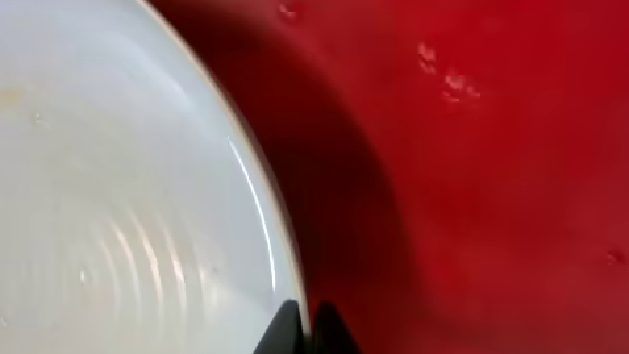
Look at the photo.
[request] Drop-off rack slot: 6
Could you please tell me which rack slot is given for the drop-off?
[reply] Slot 6
[request] Camera-to-point column 384, row 88 range? Tell me briefly.
[reply] 3.8 inches from the camera.
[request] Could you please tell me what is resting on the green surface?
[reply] The surface is actually red rather than green, and a pale, round-edged dish is over it.
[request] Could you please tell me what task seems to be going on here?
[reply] Possibly handling or washing a dish
[request] distance from camera to the plate at pixel column 63, row 217? Tell me briefly.
[reply] Roughly 4.7 inches from the viewpoint.
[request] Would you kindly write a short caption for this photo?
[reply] A close-up of a pale, curved dish over a glossy red surface, with dark gripper tips at the bottom edge.
